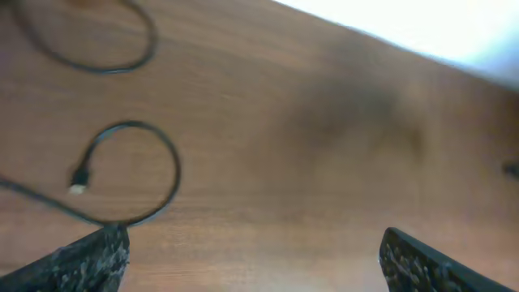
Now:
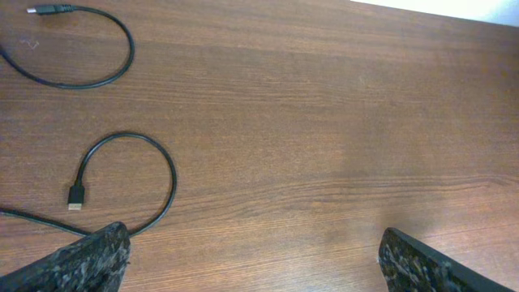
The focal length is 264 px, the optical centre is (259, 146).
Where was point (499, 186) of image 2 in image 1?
[467, 220]
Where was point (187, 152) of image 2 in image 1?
[193, 151]
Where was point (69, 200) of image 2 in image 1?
[72, 182]
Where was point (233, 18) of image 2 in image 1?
[250, 28]
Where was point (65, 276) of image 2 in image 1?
on the gripper
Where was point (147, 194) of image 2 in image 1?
[150, 186]
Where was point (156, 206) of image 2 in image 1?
[157, 199]
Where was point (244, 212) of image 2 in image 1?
[240, 215]
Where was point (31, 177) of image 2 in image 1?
[36, 154]
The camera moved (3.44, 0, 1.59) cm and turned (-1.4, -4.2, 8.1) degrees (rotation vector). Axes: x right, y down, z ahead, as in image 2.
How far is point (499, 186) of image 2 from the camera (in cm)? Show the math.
Same point in image 1: (467, 220)
Lens distortion: small
Corrected for the turn = (467, 220) rotated by (1.4, 4.2, -8.1) degrees = (508, 185)
Shift in x = 508 - 499 = 9 px, too small to triangulate
Depth: about 52.1 cm
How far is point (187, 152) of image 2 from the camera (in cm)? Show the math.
Same point in image 1: (193, 151)
Lens distortion: small
Corrected for the turn = (193, 151) rotated by (1.4, 4.2, -8.1) degrees = (214, 152)
Shift in x = 214 - 187 = 27 px
Pixels from centre = 214 - 259 = -45 px
Depth = (focal length * move right - pixels from centre * move ahead) / shift = (264 * 3.44 - (-45) * 1.59) / 27 = (908.16 - (-71.55)) / 27 = 979.71 / 27 = 36.3 cm
